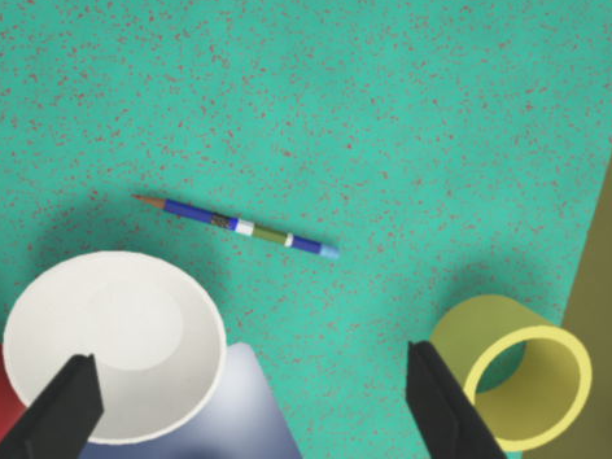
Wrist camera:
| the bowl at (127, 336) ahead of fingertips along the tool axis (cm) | 13 |
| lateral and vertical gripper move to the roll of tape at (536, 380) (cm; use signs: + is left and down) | -20, +12 |
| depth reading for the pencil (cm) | 24 |
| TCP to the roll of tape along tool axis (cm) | 15 |
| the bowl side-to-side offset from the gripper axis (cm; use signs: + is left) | +9 |
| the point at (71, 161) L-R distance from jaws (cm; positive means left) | +12 |
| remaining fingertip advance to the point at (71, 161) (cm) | 14 |
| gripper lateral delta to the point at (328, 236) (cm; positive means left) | -4 |
